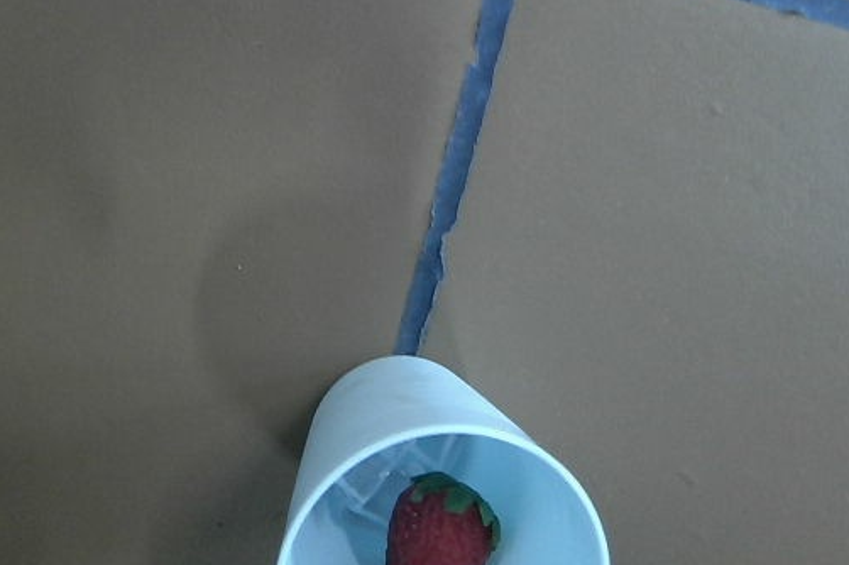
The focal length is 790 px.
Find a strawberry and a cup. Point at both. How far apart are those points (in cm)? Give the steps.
Strawberry: at (438, 535), depth ≈ 21.8 cm
Cup: at (339, 444), depth ≈ 18.7 cm
Difference across the image ≈ 4.5 cm
Depth difference = 21.8 - 18.7 = 3.1 cm
Total distance = sqrt(difference across the image^2 + depth difference^2) = sqrt(4.5^2 + 3.1^2) = 5.5 cm
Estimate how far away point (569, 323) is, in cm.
26.2
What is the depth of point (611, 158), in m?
0.258
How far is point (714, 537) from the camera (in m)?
0.273
